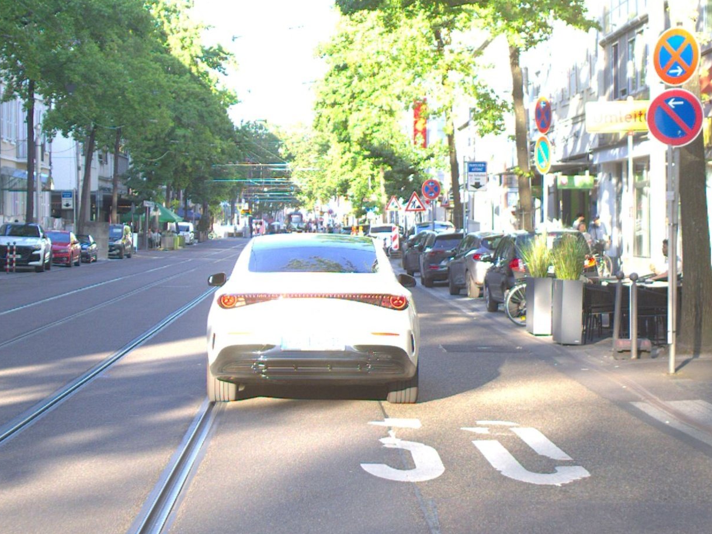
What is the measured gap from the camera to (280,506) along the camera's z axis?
10831mm

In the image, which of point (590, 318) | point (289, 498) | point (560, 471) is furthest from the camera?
point (590, 318)

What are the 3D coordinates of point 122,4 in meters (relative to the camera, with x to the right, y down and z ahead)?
(-6.54, -7.34, 56.01)

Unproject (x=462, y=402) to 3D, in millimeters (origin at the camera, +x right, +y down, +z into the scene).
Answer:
(917, 1161, 17366)

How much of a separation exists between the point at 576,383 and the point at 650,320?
8707 mm

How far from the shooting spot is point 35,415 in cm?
1613

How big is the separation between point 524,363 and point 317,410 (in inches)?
235

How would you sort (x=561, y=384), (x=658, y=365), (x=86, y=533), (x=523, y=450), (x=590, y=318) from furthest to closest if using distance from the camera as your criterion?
(x=590, y=318) > (x=658, y=365) > (x=561, y=384) > (x=523, y=450) > (x=86, y=533)

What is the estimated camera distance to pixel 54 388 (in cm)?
1868

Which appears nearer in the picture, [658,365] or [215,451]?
[215,451]

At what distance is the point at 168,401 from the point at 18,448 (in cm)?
371

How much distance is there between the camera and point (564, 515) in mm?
10644

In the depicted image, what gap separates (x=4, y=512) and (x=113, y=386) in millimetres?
8079

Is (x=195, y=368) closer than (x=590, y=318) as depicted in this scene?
Yes

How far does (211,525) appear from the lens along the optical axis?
10.3m

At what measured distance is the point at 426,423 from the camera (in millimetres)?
15507

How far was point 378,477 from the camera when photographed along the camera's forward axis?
12133 mm

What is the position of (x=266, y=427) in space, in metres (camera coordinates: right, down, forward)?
(-0.68, 1.21, 15.13)

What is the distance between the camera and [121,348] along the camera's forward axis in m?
24.3

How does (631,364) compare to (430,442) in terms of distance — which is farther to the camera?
(631,364)

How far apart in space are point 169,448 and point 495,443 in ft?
7.57

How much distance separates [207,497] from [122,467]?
56.4 inches

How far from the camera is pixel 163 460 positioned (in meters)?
13.0
